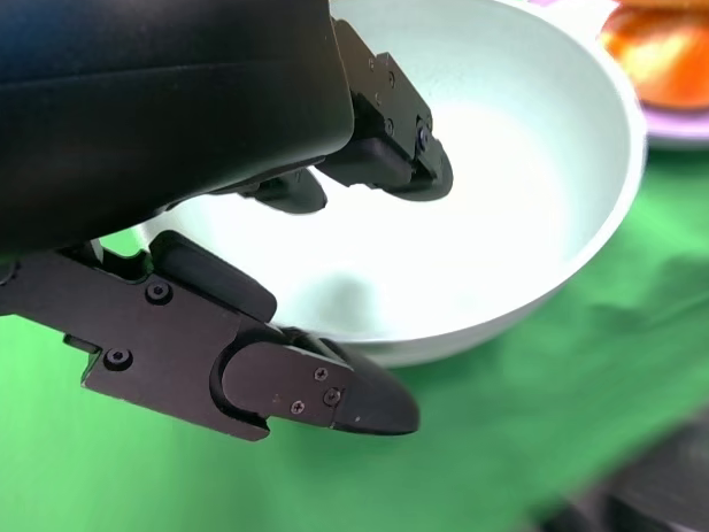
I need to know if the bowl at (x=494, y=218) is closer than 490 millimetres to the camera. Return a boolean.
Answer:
true
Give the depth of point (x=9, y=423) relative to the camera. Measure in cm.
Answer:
23.0 centimetres
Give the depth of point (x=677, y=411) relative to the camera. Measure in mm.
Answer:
205 millimetres
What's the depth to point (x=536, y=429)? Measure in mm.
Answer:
210 millimetres
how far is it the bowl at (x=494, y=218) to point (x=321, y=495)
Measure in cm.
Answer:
16.8 centimetres
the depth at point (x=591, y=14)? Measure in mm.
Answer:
332 millimetres
